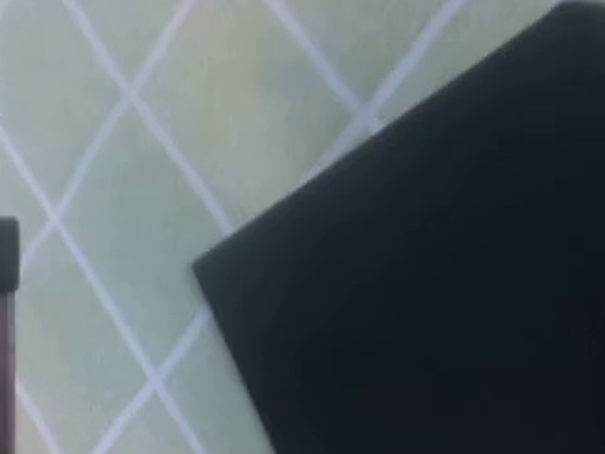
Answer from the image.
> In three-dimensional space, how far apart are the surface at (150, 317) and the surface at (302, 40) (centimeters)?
7.1 centimeters
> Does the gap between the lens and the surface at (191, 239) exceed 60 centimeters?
nope
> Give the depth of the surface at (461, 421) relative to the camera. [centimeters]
15.1 centimeters
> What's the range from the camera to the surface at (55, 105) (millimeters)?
265 millimeters
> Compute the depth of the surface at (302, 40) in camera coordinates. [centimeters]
21.7 centimeters
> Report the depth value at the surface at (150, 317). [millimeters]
246 millimeters
